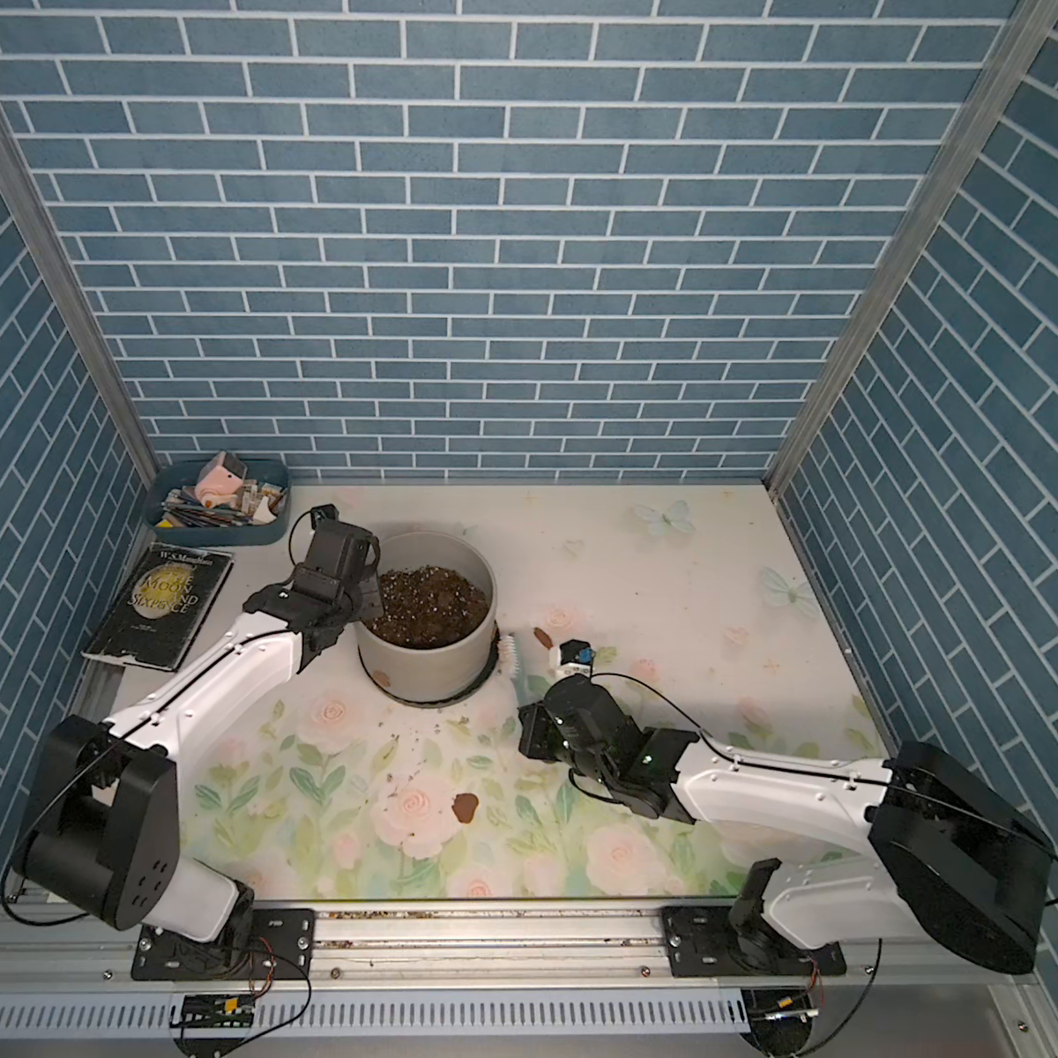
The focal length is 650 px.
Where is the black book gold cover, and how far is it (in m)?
(152, 622), 1.012 m
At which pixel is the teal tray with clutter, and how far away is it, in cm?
(219, 500), 113.3 cm
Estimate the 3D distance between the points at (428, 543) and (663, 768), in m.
0.43
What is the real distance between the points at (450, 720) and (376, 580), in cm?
27.0
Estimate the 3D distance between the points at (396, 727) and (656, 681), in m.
0.39
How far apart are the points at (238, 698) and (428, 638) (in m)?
0.41
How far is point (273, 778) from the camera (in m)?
0.88
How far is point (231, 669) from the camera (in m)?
0.54
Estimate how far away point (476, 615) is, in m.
0.92
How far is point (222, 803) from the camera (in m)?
0.86
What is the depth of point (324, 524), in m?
0.68
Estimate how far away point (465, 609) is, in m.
0.94
